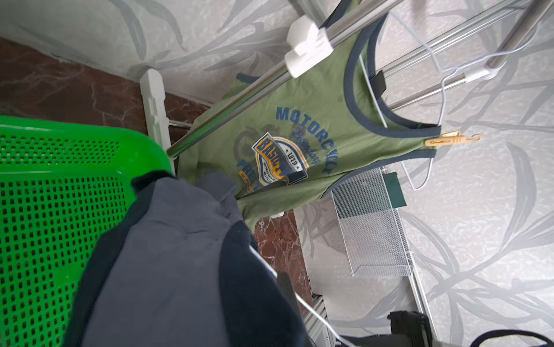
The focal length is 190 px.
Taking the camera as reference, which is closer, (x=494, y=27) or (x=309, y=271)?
(x=494, y=27)

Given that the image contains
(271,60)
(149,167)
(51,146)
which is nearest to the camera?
(51,146)

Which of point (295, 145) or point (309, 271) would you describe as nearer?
point (295, 145)

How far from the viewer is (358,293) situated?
0.747m

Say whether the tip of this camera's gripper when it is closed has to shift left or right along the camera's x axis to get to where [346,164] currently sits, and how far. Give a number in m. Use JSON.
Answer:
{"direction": "right", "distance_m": 0.162}

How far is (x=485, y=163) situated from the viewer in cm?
55.7

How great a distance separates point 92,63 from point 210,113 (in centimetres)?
24.4

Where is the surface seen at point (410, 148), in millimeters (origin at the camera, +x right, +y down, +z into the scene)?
(270, -45, 388)

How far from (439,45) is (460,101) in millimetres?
177

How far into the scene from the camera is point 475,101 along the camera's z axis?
1.870ft

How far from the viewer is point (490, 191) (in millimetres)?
550

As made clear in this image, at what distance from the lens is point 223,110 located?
29.7 cm

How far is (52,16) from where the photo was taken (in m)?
0.318

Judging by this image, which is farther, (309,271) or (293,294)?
(309,271)

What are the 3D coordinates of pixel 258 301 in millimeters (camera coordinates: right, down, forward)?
(-7, 49, 79)

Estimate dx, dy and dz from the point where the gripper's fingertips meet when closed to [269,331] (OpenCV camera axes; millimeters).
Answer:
(-2, 0, -29)

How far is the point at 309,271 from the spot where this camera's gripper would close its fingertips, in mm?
867

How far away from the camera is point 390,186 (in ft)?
2.107

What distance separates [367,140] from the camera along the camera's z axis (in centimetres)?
40.9

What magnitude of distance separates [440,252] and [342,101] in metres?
0.576

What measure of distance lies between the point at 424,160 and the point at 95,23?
88.5 centimetres

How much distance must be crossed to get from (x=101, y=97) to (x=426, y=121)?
87.7 centimetres

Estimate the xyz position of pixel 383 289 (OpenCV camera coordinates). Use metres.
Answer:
(0.388, 0.394, 0.698)

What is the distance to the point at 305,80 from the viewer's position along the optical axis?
1.326 ft

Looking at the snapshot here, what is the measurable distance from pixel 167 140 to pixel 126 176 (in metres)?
0.102

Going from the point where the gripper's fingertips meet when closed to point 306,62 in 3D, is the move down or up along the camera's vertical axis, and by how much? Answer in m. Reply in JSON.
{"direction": "up", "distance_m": 0.168}

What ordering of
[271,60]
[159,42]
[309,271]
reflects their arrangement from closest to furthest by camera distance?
[159,42]
[271,60]
[309,271]
